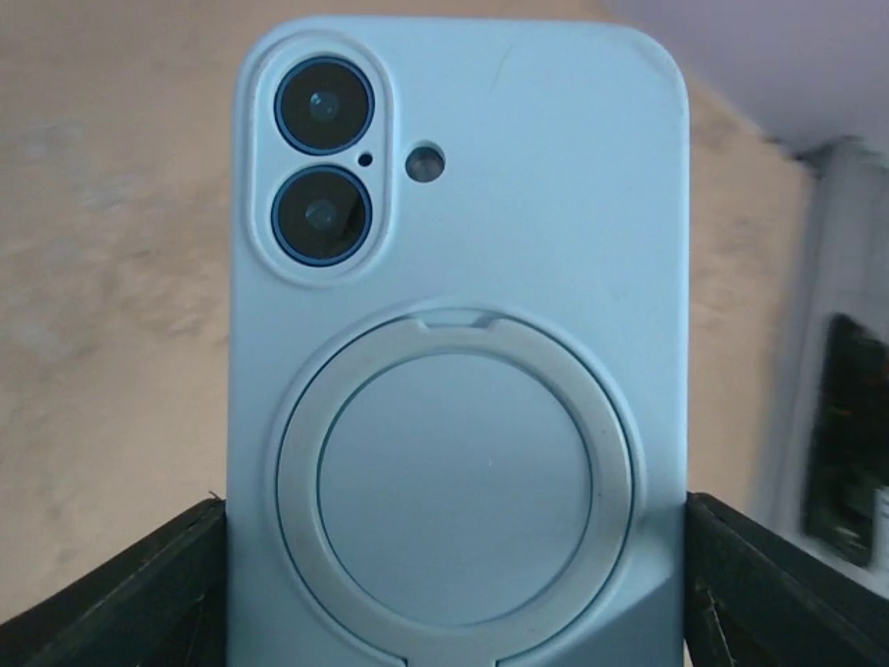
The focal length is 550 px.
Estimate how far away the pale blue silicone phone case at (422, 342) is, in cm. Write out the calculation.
True span: about 7.3 cm
Opposite edges: (230, 341), (686, 345)
Span in the image = sqrt((686 - 230)^2 + (345 - 341)^2) = 456 px
Depth = focal length * true span / span in the image = 550 * 7.3 / 456 = 8.8 cm
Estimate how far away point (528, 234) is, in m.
0.09
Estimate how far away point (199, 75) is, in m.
0.31
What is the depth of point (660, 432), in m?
0.09
